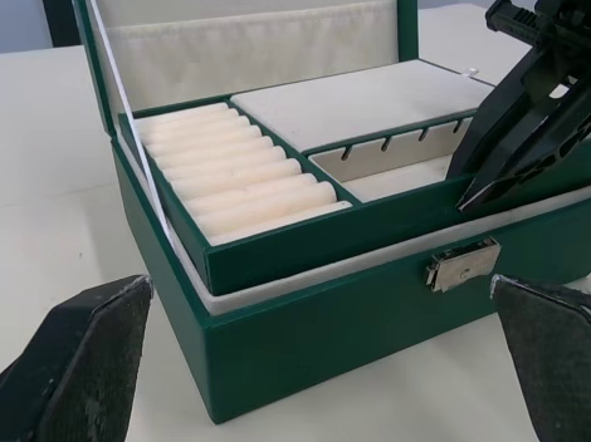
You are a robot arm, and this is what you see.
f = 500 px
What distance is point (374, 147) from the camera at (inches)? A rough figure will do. Looks like 10 inches.
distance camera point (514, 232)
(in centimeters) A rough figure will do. It's roughly 22 centimeters from the lens.
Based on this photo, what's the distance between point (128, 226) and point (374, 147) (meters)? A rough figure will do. 0.16 meters
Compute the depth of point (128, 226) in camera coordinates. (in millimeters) Looks like 313 millimeters.
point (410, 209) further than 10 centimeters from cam Yes.
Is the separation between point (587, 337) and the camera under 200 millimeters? Yes.
